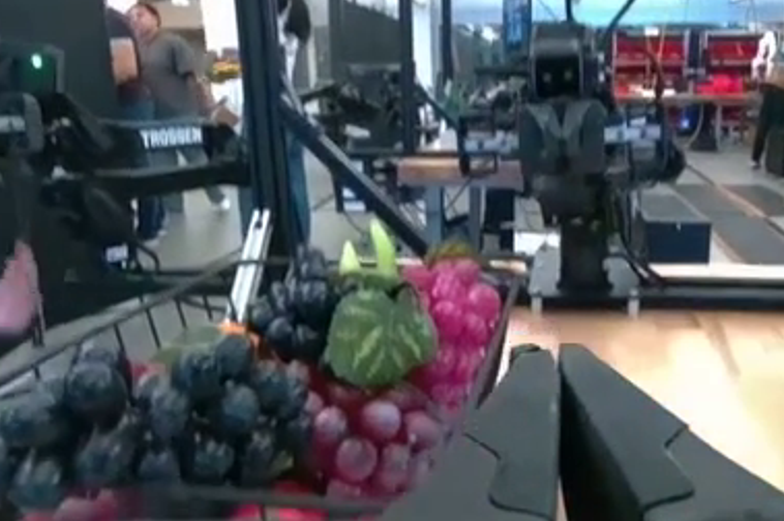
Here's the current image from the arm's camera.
> With the gripper opened to 100 mm, will the green vegetable @ (381, 329) fit between the fingers?
yes
> camera to the green vegetable @ (381, 329) distance pls
It's 314 mm away.
